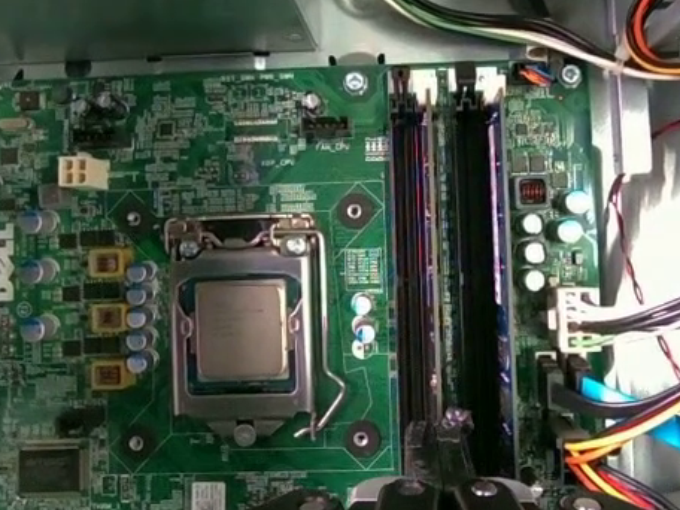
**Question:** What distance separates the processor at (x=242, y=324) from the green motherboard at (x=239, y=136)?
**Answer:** approx 63 mm

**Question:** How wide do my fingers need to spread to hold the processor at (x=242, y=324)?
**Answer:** 30 mm or so.

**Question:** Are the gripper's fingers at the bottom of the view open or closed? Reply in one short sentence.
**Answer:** The gripper's fingers look closed, or very nearly so.

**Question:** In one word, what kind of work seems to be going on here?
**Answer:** Assembly

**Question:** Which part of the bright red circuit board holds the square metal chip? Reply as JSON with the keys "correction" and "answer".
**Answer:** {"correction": "The circuit board is green, not bright red.", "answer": "The square metal chip sits in a socket with a silver metal frame."}

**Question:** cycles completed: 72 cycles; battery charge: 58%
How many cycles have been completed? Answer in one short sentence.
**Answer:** 72 cycles have been completed.

